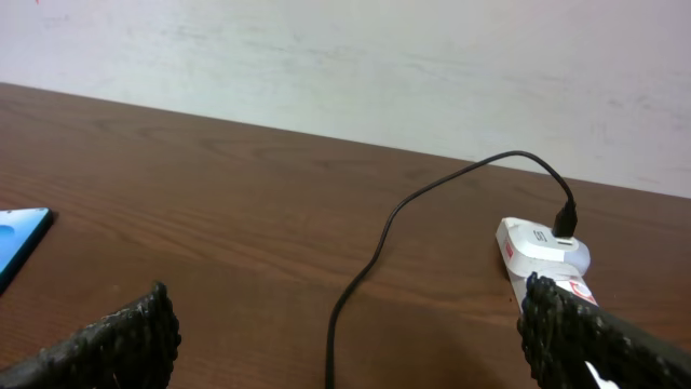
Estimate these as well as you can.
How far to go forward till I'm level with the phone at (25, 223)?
22.7 centimetres
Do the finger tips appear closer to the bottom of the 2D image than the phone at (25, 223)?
yes
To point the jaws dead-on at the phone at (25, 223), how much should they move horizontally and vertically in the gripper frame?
31.7 centimetres to the left / 10.0 centimetres down
